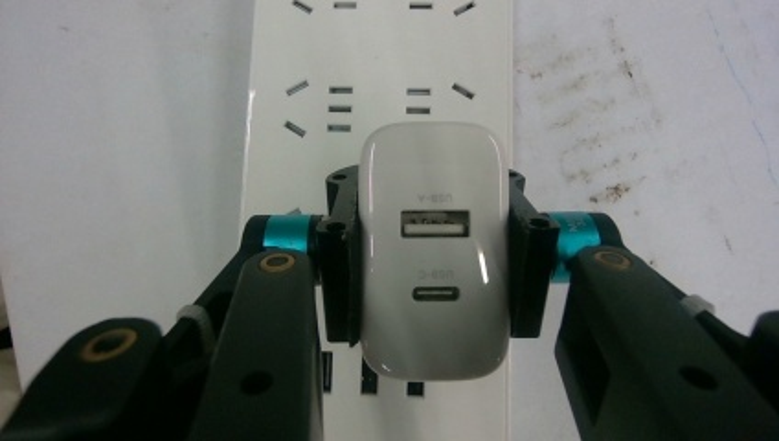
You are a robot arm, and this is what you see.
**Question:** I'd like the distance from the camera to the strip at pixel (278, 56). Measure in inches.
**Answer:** The strip at pixel (278, 56) sits about 5.2 inches away.

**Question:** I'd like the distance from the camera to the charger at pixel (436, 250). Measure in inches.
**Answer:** The charger at pixel (436, 250) sits about 3.6 inches away.

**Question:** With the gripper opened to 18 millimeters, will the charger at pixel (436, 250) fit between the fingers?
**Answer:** No

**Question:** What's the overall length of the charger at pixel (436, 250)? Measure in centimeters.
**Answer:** I'd guess 6.0 centimeters.

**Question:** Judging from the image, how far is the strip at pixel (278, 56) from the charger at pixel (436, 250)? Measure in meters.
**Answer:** I'd say 0.086 meters.

